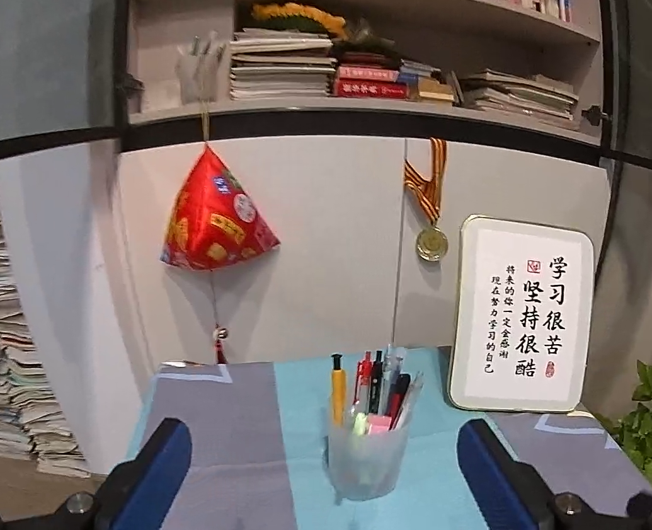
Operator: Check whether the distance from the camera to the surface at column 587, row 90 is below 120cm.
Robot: Yes
